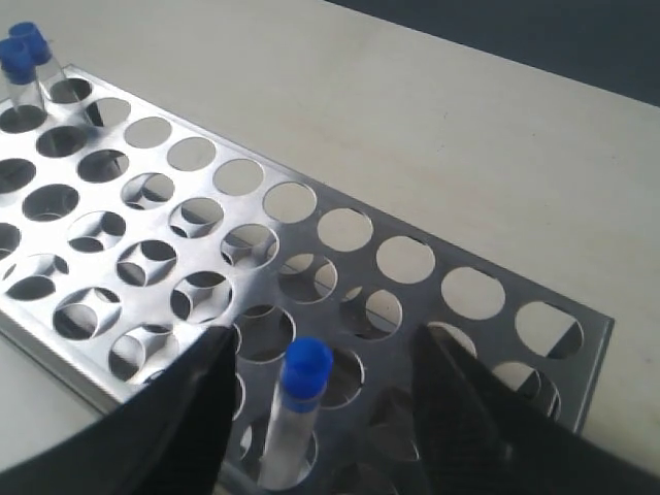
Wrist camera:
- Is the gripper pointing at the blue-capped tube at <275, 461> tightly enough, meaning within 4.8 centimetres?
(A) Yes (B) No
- A
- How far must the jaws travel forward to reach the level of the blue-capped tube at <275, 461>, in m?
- 0.005 metres
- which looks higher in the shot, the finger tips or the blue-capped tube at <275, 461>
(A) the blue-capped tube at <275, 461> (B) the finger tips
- B
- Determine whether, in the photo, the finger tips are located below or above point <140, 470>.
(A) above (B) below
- A
